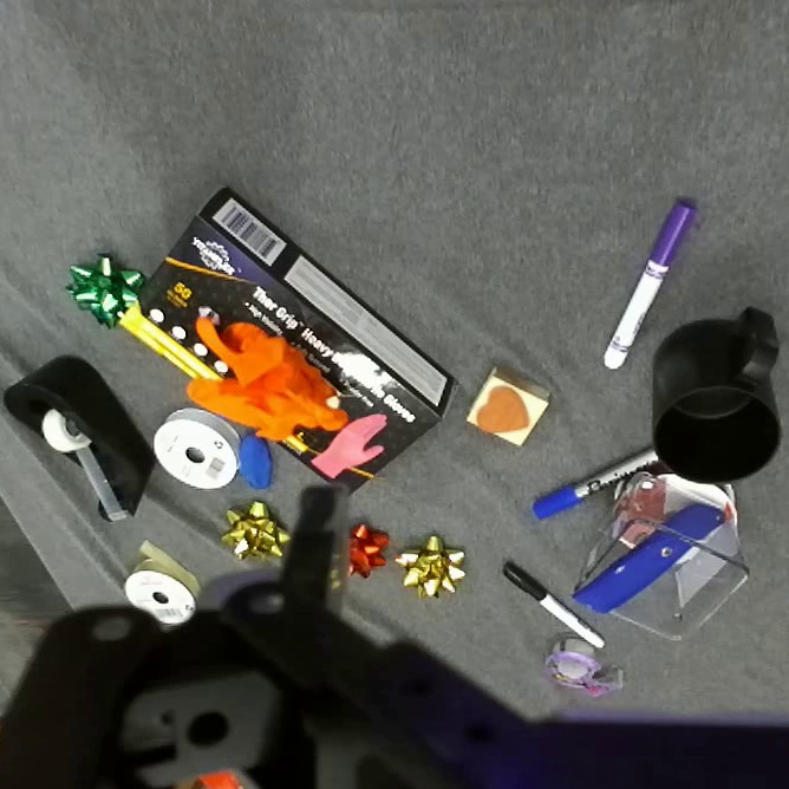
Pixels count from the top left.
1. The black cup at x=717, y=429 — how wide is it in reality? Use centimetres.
Close to 8.0 cm.
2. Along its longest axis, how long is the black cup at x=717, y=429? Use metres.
0.119 m, roughly.
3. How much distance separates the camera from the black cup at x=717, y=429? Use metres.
Looks like 0.651 m.
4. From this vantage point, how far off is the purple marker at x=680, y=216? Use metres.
Estimated at 0.606 m.
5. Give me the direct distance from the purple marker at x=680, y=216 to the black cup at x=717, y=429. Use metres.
About 0.161 m, straight-line.
